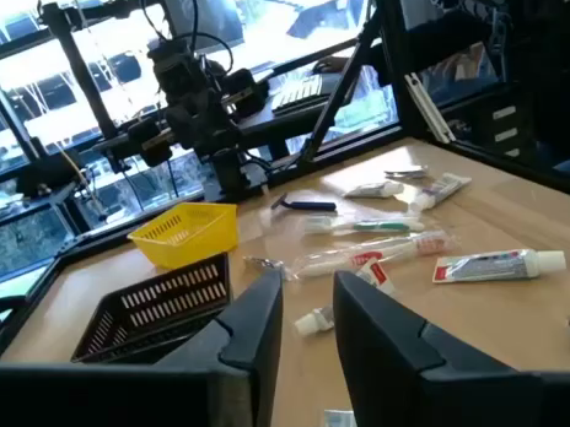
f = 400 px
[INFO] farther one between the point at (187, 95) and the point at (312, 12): point at (312, 12)
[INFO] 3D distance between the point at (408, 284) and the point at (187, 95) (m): 0.388
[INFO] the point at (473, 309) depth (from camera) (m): 0.327
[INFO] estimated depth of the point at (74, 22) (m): 1.124
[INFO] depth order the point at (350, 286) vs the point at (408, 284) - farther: point at (408, 284)
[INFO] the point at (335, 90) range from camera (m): 0.728
